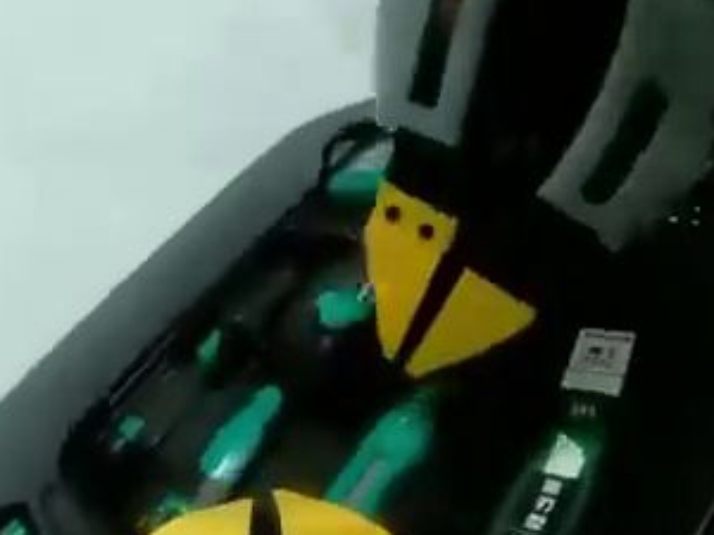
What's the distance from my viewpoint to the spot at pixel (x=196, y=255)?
36.6 centimeters
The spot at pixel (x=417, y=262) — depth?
12.0 centimeters
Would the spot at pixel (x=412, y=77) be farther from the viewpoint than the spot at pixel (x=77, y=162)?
no
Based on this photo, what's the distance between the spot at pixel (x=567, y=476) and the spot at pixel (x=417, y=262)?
6.1 centimeters
